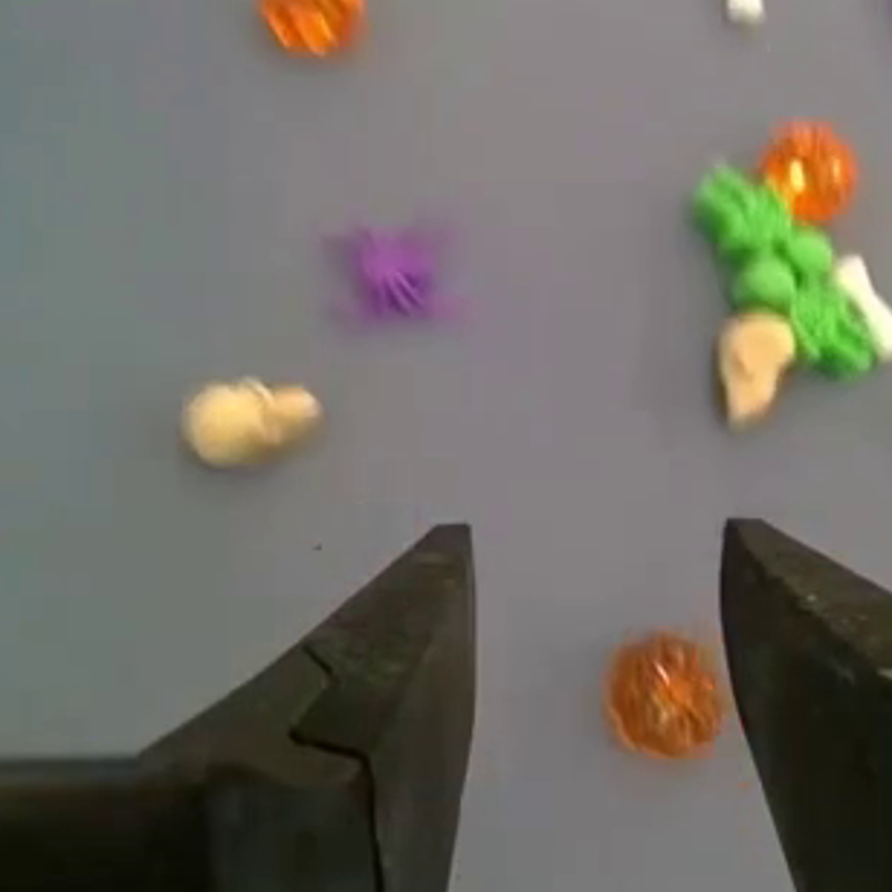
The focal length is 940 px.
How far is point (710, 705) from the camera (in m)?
0.184
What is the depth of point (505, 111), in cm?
22.7
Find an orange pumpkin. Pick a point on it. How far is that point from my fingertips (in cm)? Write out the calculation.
Where the fingertips would meet: pixel (591, 580), depth: about 10.9 cm
Orange pumpkin: pixel (667, 693), depth: about 18.2 cm
Forward = object depth - fingertip depth = 18.2 - 10.9 = 7.3 cm
Right of the fingertips: about 2.2 cm
Down from the fingertips: about 3.5 cm
Total distance = sqrt(forward^2 + right^2 + down^2) = sqrt(7.3^2 + 2.2^2 + 3.5^2) = 8.4 cm
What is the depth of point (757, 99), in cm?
24.1
